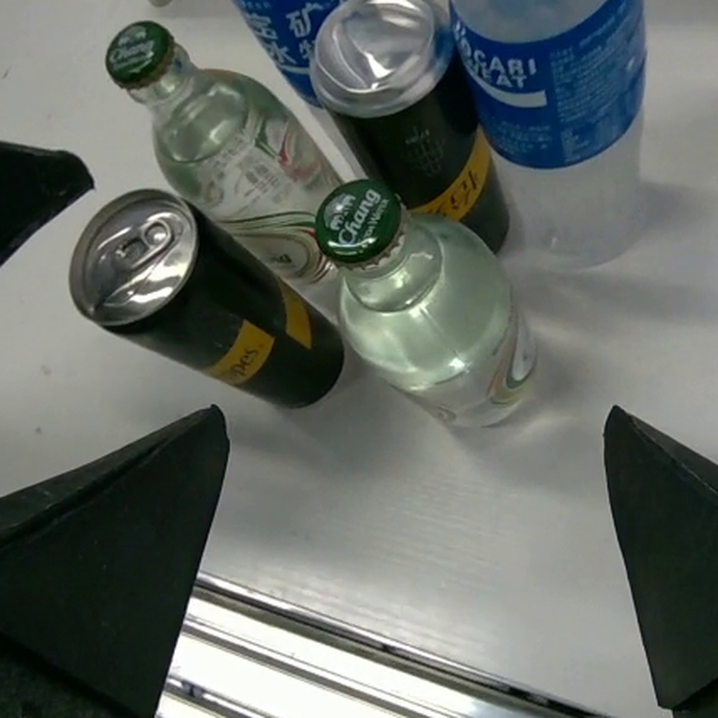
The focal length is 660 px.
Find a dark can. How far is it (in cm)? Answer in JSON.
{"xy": [160, 275], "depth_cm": 23.5}
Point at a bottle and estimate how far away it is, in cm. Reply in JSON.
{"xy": [547, 19], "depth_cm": 19.7}
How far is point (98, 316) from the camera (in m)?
0.236
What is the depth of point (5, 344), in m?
0.444
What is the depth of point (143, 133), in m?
0.468
